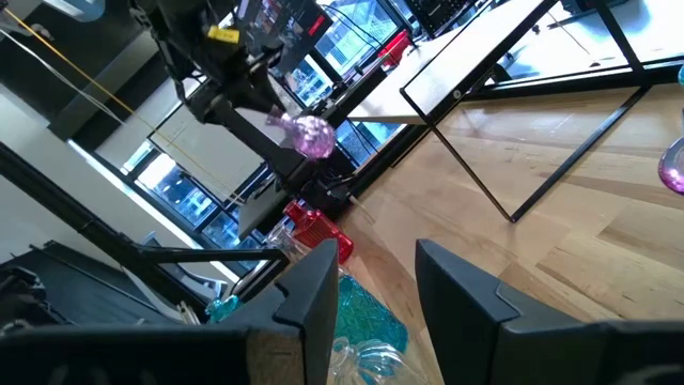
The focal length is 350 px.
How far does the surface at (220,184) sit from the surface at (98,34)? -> 169 cm
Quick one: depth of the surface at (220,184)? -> 346 cm
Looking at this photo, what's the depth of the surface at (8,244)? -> 304 cm
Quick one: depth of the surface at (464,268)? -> 8 cm
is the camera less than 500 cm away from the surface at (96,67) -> Yes
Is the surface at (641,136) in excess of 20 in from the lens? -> No
